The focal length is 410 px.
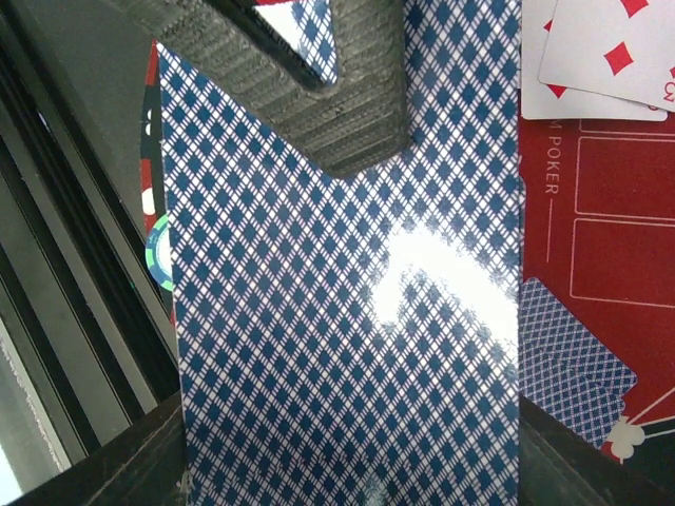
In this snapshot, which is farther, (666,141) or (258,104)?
(666,141)

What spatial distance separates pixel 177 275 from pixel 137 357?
0.165 m

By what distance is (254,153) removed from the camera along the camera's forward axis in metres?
0.070

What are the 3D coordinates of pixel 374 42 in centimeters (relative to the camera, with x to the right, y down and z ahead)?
(0.6, -2.9, 5.6)

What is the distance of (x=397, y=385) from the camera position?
7.1 centimetres

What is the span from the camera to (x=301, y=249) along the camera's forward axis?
72 mm

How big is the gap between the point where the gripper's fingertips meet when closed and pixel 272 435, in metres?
0.026

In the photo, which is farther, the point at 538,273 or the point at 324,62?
the point at 538,273

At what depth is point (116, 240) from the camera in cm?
22.2

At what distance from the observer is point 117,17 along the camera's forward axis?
0.228 meters

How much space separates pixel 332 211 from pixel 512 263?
0.101 ft

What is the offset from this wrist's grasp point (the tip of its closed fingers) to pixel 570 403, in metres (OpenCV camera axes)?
(0.098, 0.030, 0.078)

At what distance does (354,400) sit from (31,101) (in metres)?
0.270

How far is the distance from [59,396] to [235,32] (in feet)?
0.757

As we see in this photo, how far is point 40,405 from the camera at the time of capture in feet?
0.705

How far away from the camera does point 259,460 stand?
7.4 cm

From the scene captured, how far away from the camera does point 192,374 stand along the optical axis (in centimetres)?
7.3

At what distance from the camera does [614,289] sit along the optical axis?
0.177m

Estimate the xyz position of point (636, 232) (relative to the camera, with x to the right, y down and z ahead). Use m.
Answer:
(0.132, -0.010, 0.177)

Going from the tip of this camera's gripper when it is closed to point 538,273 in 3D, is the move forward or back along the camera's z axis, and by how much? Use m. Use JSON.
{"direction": "forward", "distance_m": 0.086}

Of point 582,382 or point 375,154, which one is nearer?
point 375,154

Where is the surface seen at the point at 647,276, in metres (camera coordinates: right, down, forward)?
(0.135, 0.010, 0.175)

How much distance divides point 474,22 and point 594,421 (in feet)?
0.568

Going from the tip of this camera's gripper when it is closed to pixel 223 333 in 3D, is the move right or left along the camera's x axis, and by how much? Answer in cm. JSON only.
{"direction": "left", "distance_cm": 2.2}

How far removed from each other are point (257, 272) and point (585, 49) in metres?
0.192
